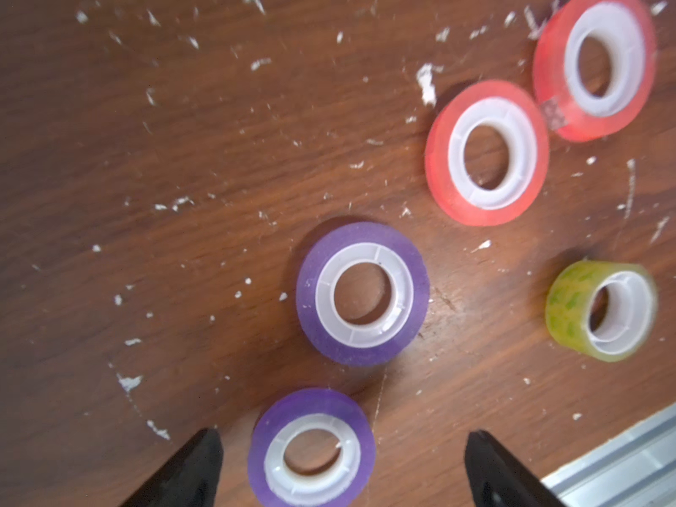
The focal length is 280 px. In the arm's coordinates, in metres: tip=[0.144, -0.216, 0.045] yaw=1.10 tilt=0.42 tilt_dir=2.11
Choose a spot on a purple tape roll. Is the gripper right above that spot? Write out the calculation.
Purple tape roll: at (312, 409)
Going straight down, the gripper lands at: (332, 393)
Gap right in the image ≈ -0.008 m
Gap up in the image ≈ -0.005 m
Image right, in the arm's axes = (cos(yaw), sin(yaw)) = (cos(1.10), sin(1.10)) = (0.454, 0.891)
Image up, in the arm's axes = (-sin(yaw), cos(yaw)) = (-0.891, 0.454)
Move = gap right * image right + gap up * image up = -0.008 * (0.454, 0.891) + (-0.005) * (-0.891, 0.454) = (0.001, -0.009) m
New position = tip + move = (0.144, -0.216) + (0.001, -0.009) = (0.145, -0.225) m
Length of the move = sqrt(0.001^2 + (-0.009)^2) = 0.009 m
Lined up (within 0.02 m)? 0.009 < 0.02, so yes
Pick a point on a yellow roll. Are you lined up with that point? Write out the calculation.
Yellow roll: at (613, 342)
Going straight down, the gripper lands at: (332, 393)
Gap right in the image ≈ 0.130 m
Gap up in the image ≈ 0.014 m
Image right, in the arm's axes = (cos(yaw), sin(yaw)) = (cos(1.10), sin(1.10)) = (0.454, 0.891)
Image up, in the arm's axes = (-sin(yaw), cos(yaw)) = (-0.891, 0.454)
Move = gap right * image right + gap up * image up = 0.130 * (0.454, 0.891) + 0.014 * (-0.891, 0.454) = (0.047, 0.122) m
New position = tip + move = (0.144, -0.216) + (0.047, 0.122) = (0.191, -0.094) m
Length of the move = sqrt(0.047^2 + 0.122^2) = 0.131 m
Lined up (within 0.02 m)? 0.131 >= 0.02, so no
